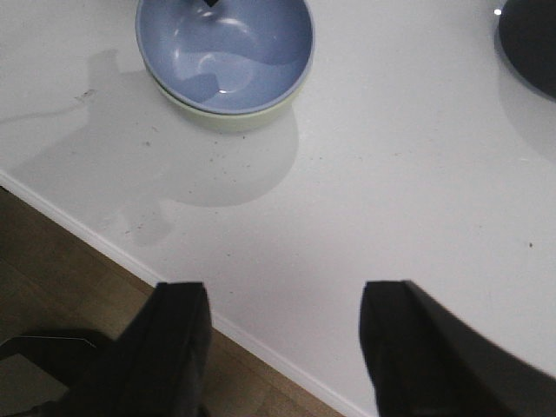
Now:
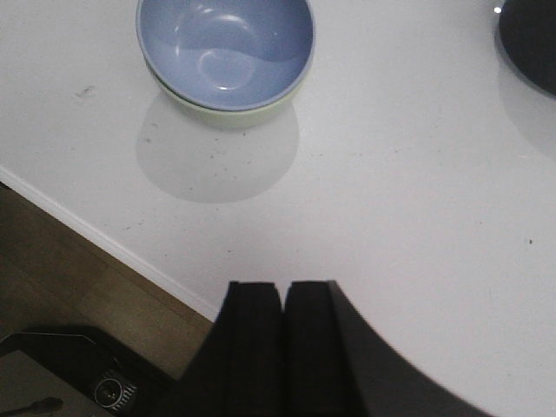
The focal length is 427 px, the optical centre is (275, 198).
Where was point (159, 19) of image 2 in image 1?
[158, 23]
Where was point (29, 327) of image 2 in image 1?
[29, 330]
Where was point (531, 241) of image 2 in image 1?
[531, 245]
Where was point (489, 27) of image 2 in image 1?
[489, 29]
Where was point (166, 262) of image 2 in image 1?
[165, 266]
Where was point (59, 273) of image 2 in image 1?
[59, 276]
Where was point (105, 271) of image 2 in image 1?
[105, 274]
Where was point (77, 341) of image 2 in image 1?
[77, 344]
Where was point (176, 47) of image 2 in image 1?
[176, 50]
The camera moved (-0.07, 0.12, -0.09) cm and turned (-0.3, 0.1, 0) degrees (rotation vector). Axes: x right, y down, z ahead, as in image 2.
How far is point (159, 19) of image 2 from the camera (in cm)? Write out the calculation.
In image 1: (158, 23)
Lens distortion: small
Without the rotation = (158, 23) rotated by (0.3, -0.1, 0) degrees = (157, 20)
Parallax in x = 157 − 159 = -2 px, too small to triangulate
Depth ≈ 33.8 cm
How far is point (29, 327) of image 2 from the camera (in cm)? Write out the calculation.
In image 1: (29, 330)
Lens distortion: small
Without the rotation = (29, 330) rotated by (0.3, -0.1, 0) degrees = (28, 328)
Parallax in x = 28 − 29 = -1 px, too small to triangulate
Depth ≈ 97.5 cm
